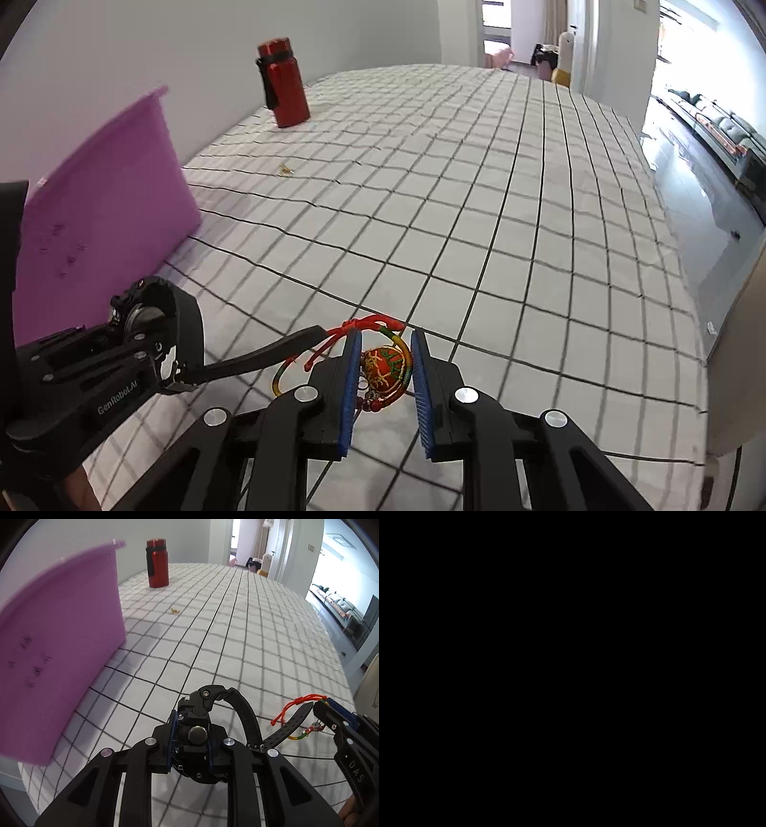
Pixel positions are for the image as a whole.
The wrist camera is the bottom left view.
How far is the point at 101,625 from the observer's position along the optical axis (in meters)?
0.174

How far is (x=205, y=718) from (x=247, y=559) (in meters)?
5.518

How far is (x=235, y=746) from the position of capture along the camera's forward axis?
73 millimetres

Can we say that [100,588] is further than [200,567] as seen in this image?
No

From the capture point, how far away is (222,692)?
0.114 meters

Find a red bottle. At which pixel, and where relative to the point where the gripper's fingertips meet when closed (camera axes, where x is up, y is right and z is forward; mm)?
[157,564], offset (400, -102, 226)

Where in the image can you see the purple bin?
(59, 633)

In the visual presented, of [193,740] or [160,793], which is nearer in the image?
[193,740]

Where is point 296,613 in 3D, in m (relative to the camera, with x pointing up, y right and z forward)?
(0.238, 0.395, 0.391)

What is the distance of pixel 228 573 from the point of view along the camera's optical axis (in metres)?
0.592

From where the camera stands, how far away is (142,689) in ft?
0.656

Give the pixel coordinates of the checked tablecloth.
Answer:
[237, 633]

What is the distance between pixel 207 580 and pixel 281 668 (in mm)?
447

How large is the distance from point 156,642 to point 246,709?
203 millimetres

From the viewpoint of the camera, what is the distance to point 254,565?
9.407ft

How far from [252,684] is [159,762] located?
0.611 feet

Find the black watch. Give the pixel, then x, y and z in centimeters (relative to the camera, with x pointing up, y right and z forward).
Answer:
(193,732), at (-3.4, 0.2, 8.6)

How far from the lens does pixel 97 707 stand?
18.0 centimetres

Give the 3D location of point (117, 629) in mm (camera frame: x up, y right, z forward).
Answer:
(83, -124, 218)

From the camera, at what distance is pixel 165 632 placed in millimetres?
275

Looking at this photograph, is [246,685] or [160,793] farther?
[246,685]
